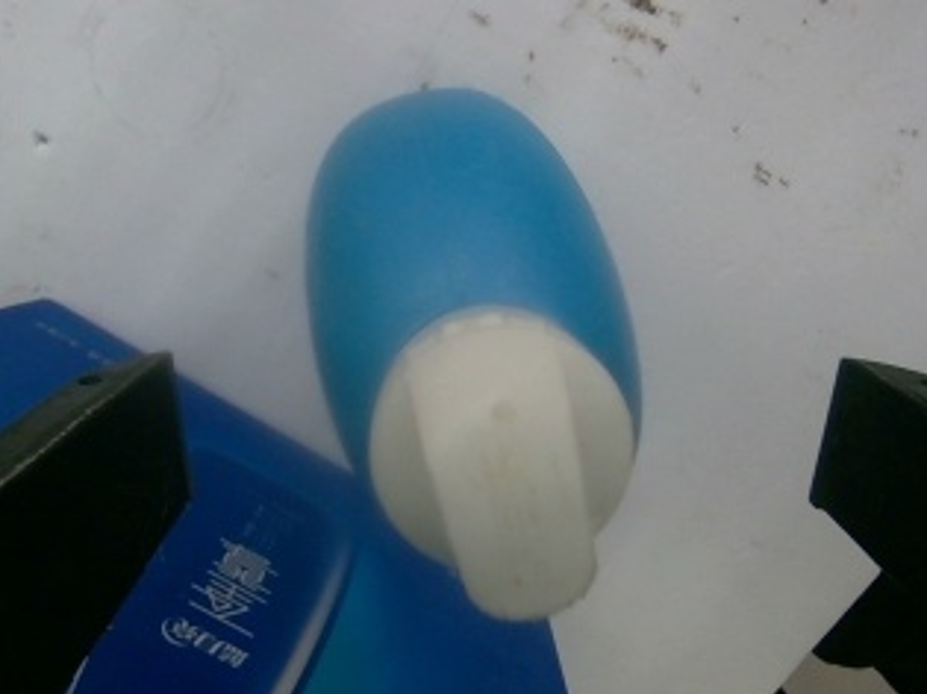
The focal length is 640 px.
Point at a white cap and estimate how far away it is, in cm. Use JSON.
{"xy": [501, 436], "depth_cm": 7.0}
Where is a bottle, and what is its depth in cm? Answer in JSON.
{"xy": [472, 316], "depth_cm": 8.2}
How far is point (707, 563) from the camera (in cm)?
29.5
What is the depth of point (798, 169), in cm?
25.2
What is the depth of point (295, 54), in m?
0.240
